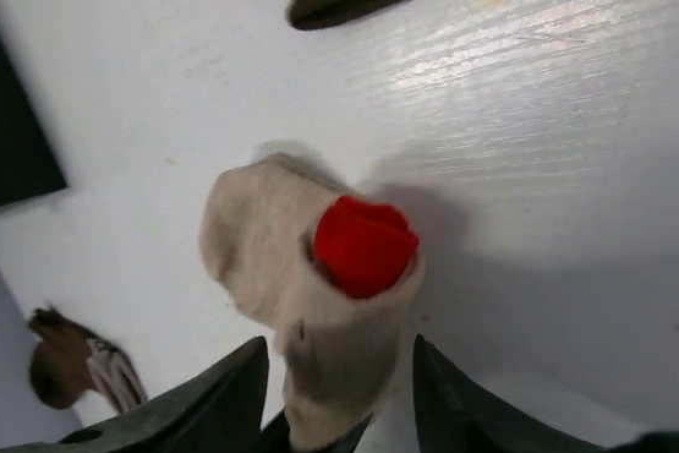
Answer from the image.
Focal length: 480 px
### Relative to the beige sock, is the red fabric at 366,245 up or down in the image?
up

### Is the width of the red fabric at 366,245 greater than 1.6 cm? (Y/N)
Y

